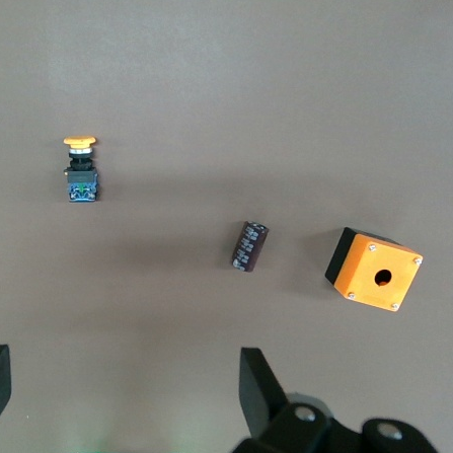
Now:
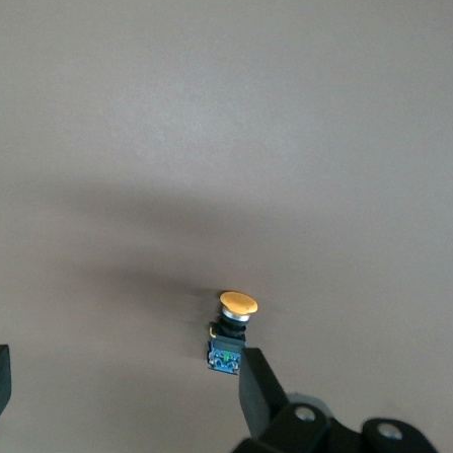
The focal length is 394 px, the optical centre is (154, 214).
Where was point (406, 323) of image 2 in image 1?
[226, 127]
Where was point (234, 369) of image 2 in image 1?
[89, 197]
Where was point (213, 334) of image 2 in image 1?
[66, 173]
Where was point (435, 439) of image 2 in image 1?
[274, 220]
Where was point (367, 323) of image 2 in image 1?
[194, 135]
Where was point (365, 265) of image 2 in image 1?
[177, 84]
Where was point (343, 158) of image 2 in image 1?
out of view
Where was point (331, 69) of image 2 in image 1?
out of view
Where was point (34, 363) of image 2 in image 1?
out of view
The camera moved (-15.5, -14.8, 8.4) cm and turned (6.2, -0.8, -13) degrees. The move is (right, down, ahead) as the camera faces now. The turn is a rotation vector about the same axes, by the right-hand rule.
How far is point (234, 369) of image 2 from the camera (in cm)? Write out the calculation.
Same point in image 1: (89, 197)
Lens distortion: small
With the camera's turn undone = (89, 197) rotated by (-6.2, 0.8, 13) degrees = (95, 226)
Shift in y = 226 - 369 = -143 px
Pixels from centre = 226 - 214 = 12 px
Depth = (focal length * move down - pixels from centre * move ahead) / shift = (394 * (-14.8) - 12 * 8.4) / (-143) = (-5831.2 - 100.8) / (-143) = -5932 / (-143) = 41.5 cm
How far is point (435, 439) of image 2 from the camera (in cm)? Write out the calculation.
Same point in image 1: (274, 220)
Lens distortion: small
With the camera's turn undone = (274, 220) rotated by (-6.2, 0.8, 13) degrees = (272, 291)
Shift in x = 272 - 435 = -163 px
Pixels from centre = 272 - 154 = 118 px
Depth = (focal length * move right - pixels from centre * move ahead) / shift = (394 * (-15.5) - 118 * 8.4) / (-163) = (-6107 - 991.2) / (-163) = -7098.2 / (-163) = 43.5 cm
